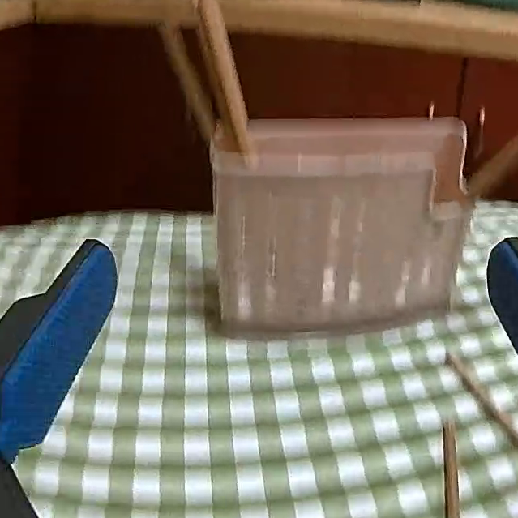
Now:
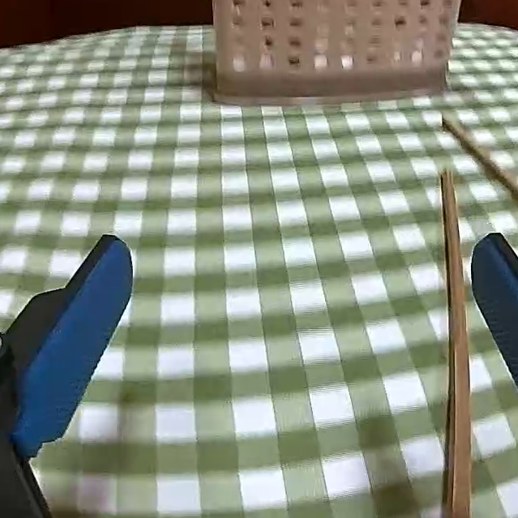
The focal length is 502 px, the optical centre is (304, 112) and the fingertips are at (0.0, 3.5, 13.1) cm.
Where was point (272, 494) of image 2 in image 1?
out of view
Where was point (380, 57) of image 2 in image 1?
[386, 298]
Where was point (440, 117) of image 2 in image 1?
[443, 350]
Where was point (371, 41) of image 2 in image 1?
[377, 285]
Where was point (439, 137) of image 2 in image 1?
[442, 375]
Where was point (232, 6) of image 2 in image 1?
[237, 262]
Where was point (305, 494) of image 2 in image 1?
out of view
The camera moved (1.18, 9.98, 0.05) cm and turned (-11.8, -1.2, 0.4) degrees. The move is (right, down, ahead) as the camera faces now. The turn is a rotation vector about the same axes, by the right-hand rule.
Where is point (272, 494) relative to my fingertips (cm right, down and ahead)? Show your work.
In image 1: out of view, so can't triangulate
Depth ≈ 13.0 cm
Right of the camera ≈ -1.0 cm
Down from the camera ≈ 12.7 cm
From the fingertips = (right, down, depth) − fingertips = (-1.0, 12.7, 13.0) − (0.0, 3.5, 13.1) = (-1.0, 9.2, -0.1) cm
If I closed now, would that point be between the fingertips? no
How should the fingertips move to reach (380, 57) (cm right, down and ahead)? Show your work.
In image 1: (386, 298)
Lens distortion: too large to triangulate
Depth ≈ 35.5 cm
Right of the camera = (x − centre x) × depth / focal length = (380 − 304) × 35.5 / 502 = 5.4 cm
Down from the camera = (y − centre y) × depth / focal length = (57 − 112) × 35.5 / 502 = -3.9 cm
From the fingertips = (right, down, depth) − fingertips = (5.4, -3.9, 35.5) − (0.0, 3.5, 13.1) = (5.4, -7.4, 22.4) cm
If I closed now, would that point be between the fingertips? no
